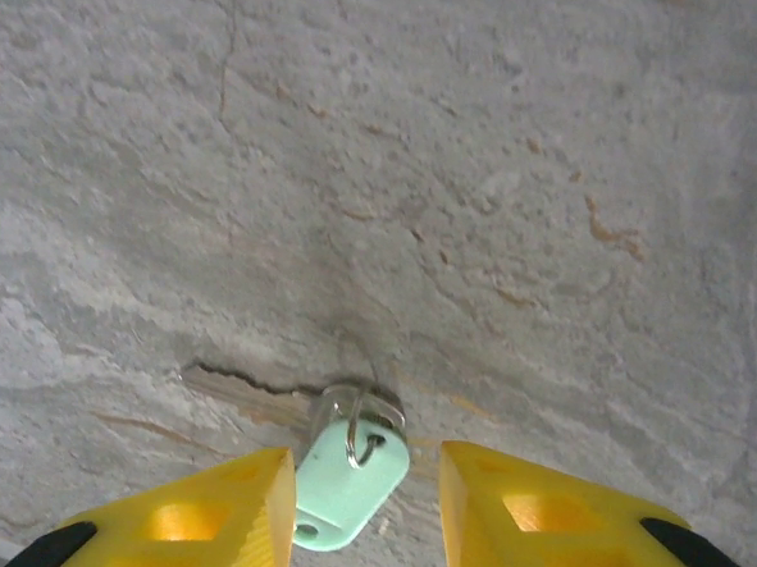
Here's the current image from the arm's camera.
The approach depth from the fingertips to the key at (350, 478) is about 0.02 m.
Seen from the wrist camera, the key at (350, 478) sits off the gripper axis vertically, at 0.02 m down.
